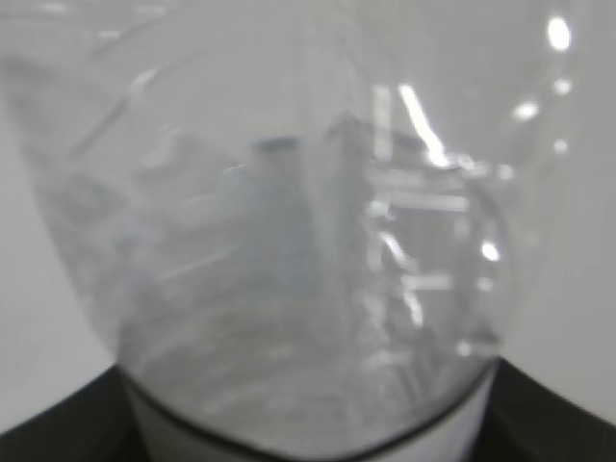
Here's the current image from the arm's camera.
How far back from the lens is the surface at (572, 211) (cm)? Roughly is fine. 36 cm
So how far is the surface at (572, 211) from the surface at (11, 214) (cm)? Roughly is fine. 41 cm
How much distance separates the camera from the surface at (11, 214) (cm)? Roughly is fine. 34 cm
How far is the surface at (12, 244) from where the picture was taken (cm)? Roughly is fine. 34 cm
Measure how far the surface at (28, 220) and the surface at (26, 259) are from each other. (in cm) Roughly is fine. 3 cm
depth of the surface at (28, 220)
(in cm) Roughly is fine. 35 cm
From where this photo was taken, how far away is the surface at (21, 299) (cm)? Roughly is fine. 34 cm
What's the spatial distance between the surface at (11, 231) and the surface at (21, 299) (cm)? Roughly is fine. 5 cm
